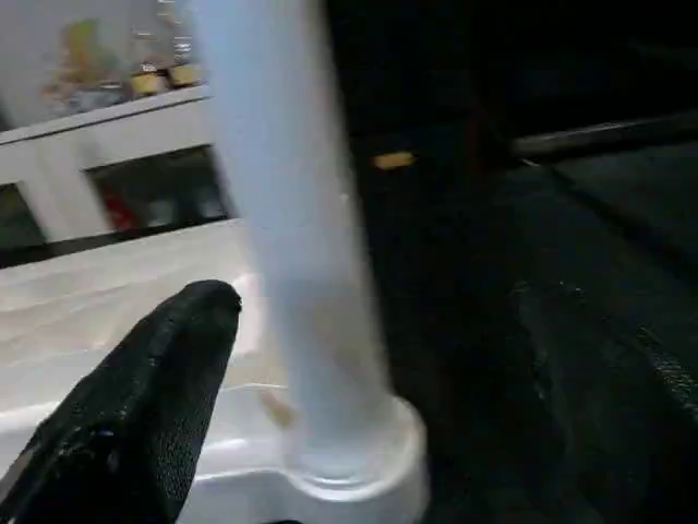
Input: At what distance from the camera does point (x=204, y=152) appear? Measure in centimetres. Round it.
Output: 78
Input: So how far is point (x=421, y=143) from point (x=204, y=152)? Measure in centimetres. Round it.
Output: 39
Input: Determine whether point (x=55, y=463) is located at a distance greater than 2 cm from the camera.
Output: Yep.
Input: Is point (x=589, y=257) in front of point (x=421, y=143), as seen from the camera?
Output: Yep.
